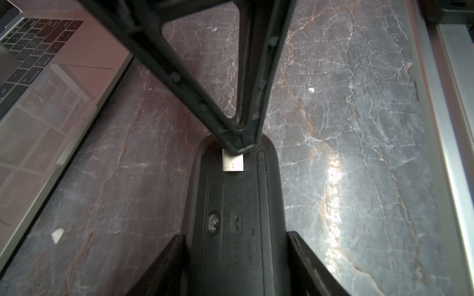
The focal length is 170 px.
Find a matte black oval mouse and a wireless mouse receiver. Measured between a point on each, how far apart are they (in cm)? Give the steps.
Matte black oval mouse: at (230, 217), depth ≈ 8.3 cm
Wireless mouse receiver: at (232, 160), depth ≈ 9.4 cm
Difference in the image plane ≈ 2.6 cm
Depth difference = 9.4 − 8.3 = 1.1 cm
Distance = √(difference in the image plane² + depth difference²) = √(2.6² + 1.1²) = 2.8 cm
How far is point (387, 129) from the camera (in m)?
0.119
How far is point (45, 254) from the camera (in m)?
0.112
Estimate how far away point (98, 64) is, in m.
0.172
